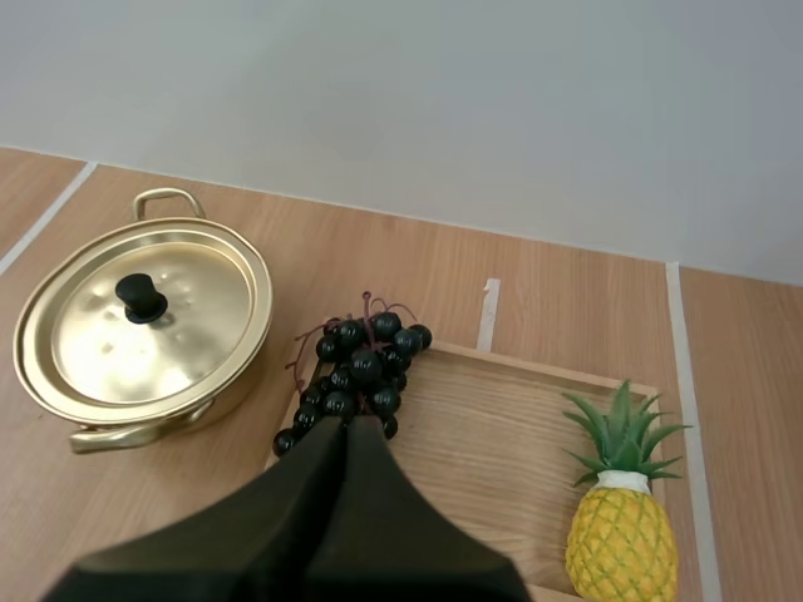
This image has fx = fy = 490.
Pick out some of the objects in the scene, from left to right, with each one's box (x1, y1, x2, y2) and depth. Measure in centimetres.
1. gold pot: [14, 188, 274, 454]; 31.8 cm
2. black grape bunch: [272, 291, 432, 457]; 32.0 cm
3. wooden tray: [389, 342, 620, 602]; 35.3 cm
4. yellow toy pineapple: [563, 381, 688, 602]; 26.2 cm

